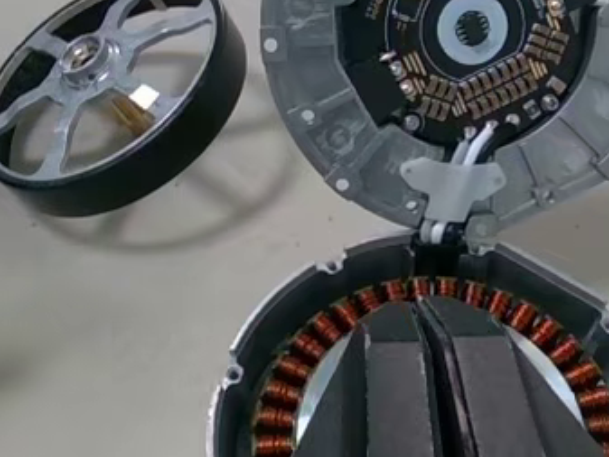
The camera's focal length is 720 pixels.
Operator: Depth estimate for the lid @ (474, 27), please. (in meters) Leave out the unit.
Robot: 0.156
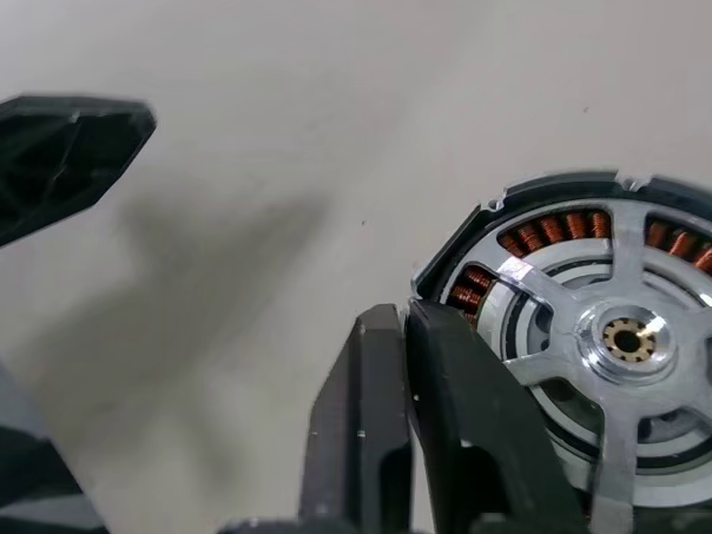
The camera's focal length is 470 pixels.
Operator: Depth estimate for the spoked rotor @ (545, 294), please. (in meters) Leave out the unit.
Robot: 0.097
